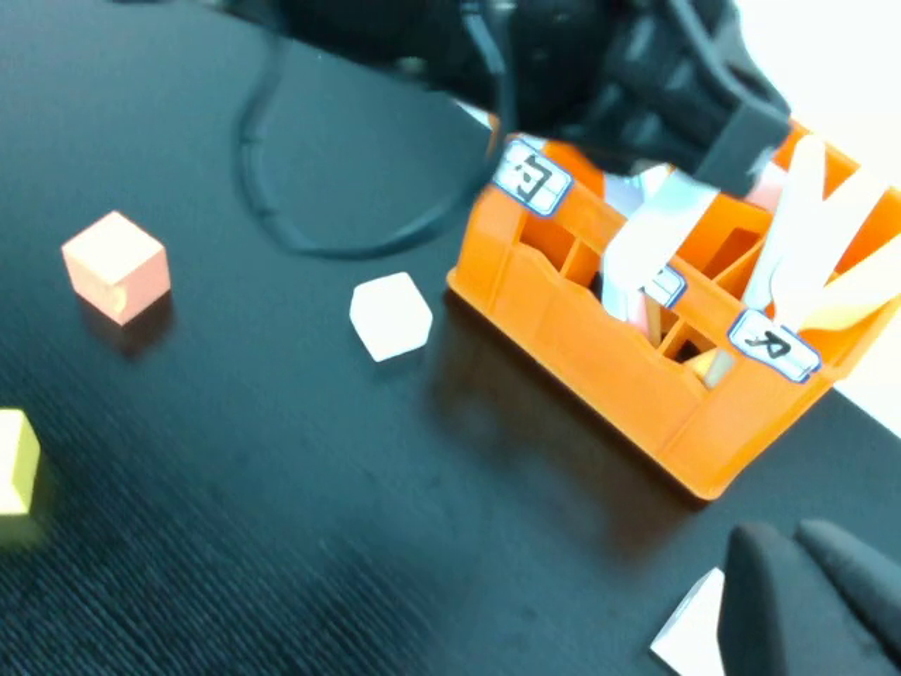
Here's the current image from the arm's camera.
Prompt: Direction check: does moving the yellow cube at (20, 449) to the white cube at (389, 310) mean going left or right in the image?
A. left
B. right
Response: B

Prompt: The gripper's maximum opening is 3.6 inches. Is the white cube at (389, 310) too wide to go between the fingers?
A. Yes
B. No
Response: B

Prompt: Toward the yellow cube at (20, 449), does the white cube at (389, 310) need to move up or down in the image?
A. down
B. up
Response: A

